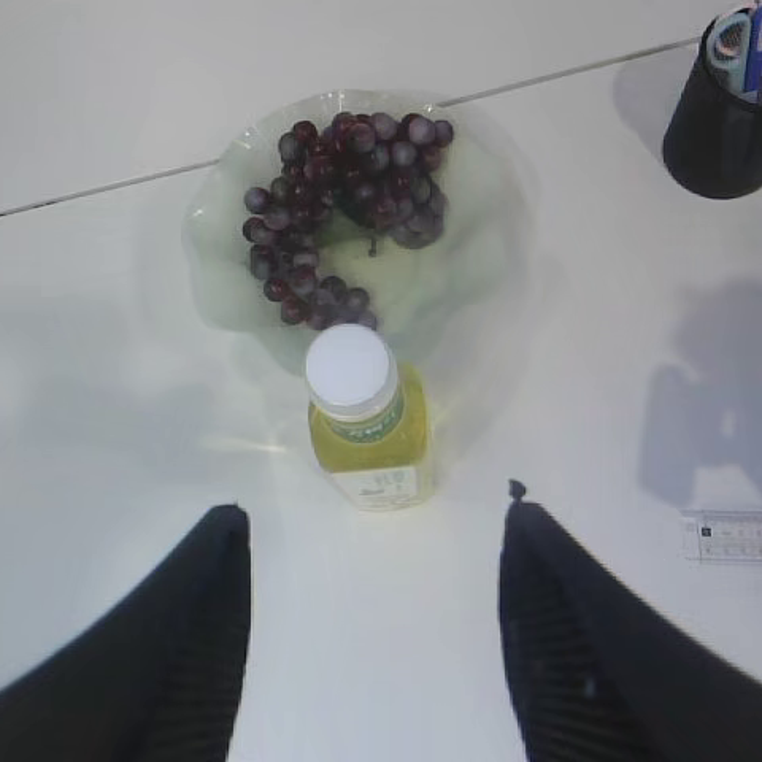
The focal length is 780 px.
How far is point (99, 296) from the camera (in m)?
0.605
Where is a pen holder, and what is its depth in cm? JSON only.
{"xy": [727, 143], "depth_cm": 51.2}
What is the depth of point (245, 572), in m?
0.115
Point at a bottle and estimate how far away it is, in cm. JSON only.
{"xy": [367, 408], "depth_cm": 33.9}
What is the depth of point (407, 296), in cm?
56.9
